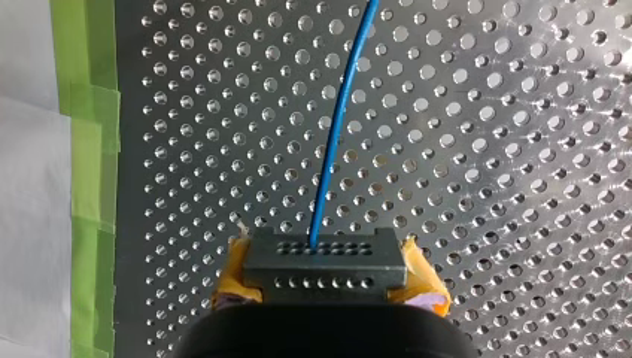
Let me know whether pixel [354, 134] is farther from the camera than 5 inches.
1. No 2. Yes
2
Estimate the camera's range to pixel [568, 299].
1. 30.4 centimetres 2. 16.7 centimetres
1
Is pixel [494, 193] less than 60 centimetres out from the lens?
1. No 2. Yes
2
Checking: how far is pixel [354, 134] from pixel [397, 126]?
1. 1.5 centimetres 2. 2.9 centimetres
2
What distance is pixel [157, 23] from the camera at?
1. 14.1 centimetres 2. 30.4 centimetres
2
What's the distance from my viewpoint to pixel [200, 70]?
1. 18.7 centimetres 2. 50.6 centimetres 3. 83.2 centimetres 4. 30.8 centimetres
4
